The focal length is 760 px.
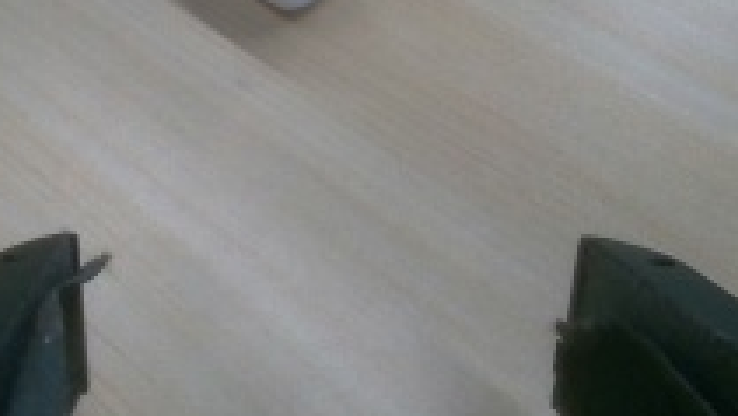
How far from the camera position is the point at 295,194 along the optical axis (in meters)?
0.148

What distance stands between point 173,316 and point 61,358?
0.166 feet

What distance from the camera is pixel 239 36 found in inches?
6.57

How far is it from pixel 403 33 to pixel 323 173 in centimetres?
4.1

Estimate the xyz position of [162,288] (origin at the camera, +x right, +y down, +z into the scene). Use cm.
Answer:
(-3.8, 1.5, 13.5)

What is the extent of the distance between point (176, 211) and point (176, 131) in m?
0.019

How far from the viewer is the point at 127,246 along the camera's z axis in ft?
0.454

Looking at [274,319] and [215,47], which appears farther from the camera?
[215,47]

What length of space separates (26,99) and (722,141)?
0.467 feet

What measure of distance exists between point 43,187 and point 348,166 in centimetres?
6.1

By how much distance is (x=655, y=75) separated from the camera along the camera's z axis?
17.0 cm

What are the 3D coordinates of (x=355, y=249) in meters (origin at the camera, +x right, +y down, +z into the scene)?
(-0.003, 0.008, 0.143)

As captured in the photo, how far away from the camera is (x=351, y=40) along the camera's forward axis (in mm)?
169

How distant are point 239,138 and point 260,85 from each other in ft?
0.047

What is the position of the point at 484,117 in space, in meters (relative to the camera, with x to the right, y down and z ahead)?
(0.023, -0.018, 0.161)

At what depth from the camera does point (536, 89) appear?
16.6 centimetres

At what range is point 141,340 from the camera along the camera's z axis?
5.10 inches

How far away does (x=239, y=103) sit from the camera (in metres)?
0.158

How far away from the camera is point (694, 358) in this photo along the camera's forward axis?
0.078m

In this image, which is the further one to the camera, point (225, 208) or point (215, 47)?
point (215, 47)

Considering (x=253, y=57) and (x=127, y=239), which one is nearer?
(x=127, y=239)
